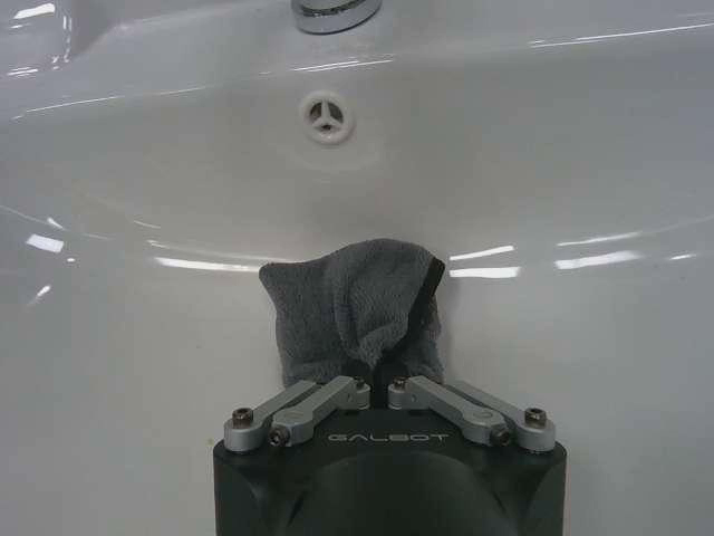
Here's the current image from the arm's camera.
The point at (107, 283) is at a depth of 28.0 centimetres.
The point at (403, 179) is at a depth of 23.5 centimetres.
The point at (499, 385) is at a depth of 21.5 centimetres.
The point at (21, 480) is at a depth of 24.4 centimetres.
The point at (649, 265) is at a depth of 20.5 centimetres.
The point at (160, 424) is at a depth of 24.4 centimetres.
